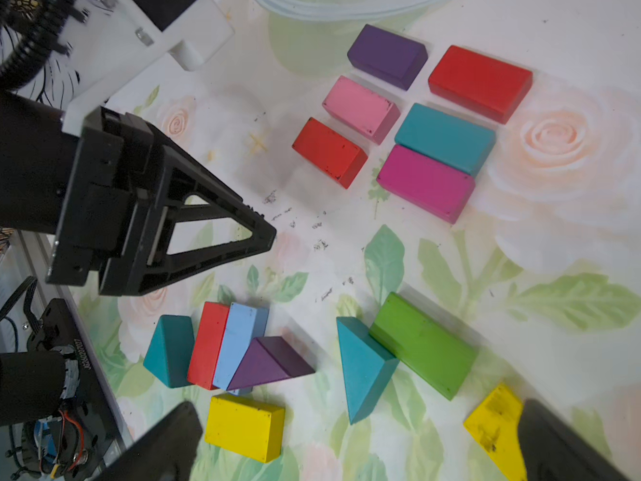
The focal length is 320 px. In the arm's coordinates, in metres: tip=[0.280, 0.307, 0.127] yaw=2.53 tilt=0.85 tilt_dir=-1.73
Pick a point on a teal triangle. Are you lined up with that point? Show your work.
Teal triangle: pixel (363, 368)
Going straight down, the gripper lands at: (439, 373)
Error right in the image ≈ -0.041 m
Error up in the image ≈ 0.002 m
Image right, in the arm's axes = (cos(yaw), sin(yaw)) = (cos(2.53), sin(2.53)) = (-0.819, 0.574)
Image up, in the arm's axes = (-sin(yaw), cos(yaw)) = (-0.574, -0.819)
Move = error right * image right + error up * image up = -0.041 * (-0.819, 0.574) + 0.002 * (-0.574, -0.819) = (0.032, -0.025) m
Target = tip + move = (0.280, 0.307) + (0.032, -0.025) = (0.312, 0.282) m
Distance to move = sqrt(0.032^2 + (-0.025)^2) = 0.041 m
Lined up (within 0.02 m)? 0.041 >= 0.02, so no
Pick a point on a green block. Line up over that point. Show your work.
Green block: pixel (424, 343)
Going straight down, the gripper lands at: (439, 373)
Error right in the image ≈ -0.008 m
Error up in the image ≈ 0.015 m
Image right, in the arm's axes = (cos(yaw), sin(yaw)) = (cos(2.53), sin(2.53)) = (-0.819, 0.574)
Image up, in the arm's axes = (-sin(yaw), cos(yaw)) = (-0.574, -0.819)
Move = error right * image right + error up * image up = -0.008 * (-0.819, 0.574) + 0.015 * (-0.574, -0.819) = (-0.002, -0.017) m
Target = tip + move = (0.280, 0.307) + (-0.002, -0.017) = (0.278, 0.290) m
Distance to move = sqrt((-0.002)^2 + (-0.017)^2) = 0.017 m
Lined up before the move (within 0.02 m)? 0.017 < 0.02, so yes
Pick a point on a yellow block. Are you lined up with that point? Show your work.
Yellow block: pixel (496, 428)
Going straight down, the gripper lands at: (439, 373)
Error right in the image ≈ 0.028 m
Error up in the image ≈ -0.023 m
Image right, in the arm's axes = (cos(yaw), sin(yaw)) = (cos(2.53), sin(2.53)) = (-0.819, 0.574)
Image up, in the arm's axes = (-sin(yaw), cos(yaw)) = (-0.574, -0.819)
Move = error right * image right + error up * image up = 0.028 * (-0.819, 0.574) + (-0.023) * (-0.574, -0.819) = (-0.010, 0.035) m
Target = tip + move = (0.280, 0.307) + (-0.010, 0.035) = (0.270, 0.342) m
Distance to move = sqrt((-0.010)^2 + 0.035^2) = 0.036 m
Lined up (within 0.02 m)? 0.036 >= 0.02, so no
